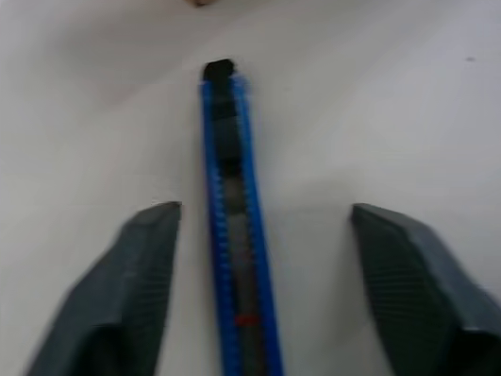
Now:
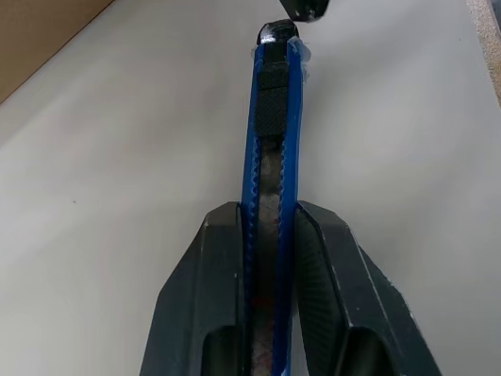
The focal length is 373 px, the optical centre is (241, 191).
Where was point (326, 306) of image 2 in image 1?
on the gripper
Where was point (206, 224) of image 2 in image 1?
on the gripper
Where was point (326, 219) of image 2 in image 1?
on the gripper
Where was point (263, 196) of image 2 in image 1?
moved
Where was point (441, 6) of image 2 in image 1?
out of view
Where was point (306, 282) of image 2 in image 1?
on the gripper
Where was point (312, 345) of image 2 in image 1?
on the gripper
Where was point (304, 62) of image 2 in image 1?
moved
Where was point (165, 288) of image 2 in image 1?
on the gripper
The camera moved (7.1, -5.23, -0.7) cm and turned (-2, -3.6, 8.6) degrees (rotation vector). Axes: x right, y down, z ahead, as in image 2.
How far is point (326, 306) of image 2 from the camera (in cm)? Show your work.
Same point in image 1: it moves with the camera, so can't triangulate
Depth ≈ 6.6 cm
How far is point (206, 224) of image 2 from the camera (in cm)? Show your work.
Same point in image 1: it moves with the camera, so can't triangulate
Depth ≈ 7.9 cm
